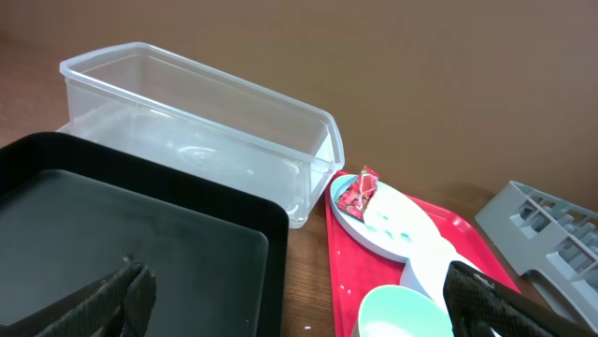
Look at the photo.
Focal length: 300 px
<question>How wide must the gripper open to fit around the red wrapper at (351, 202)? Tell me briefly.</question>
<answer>I'd put it at 3.8cm.</answer>
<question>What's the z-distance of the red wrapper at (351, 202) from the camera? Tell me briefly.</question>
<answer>Approximately 45.7cm.</answer>
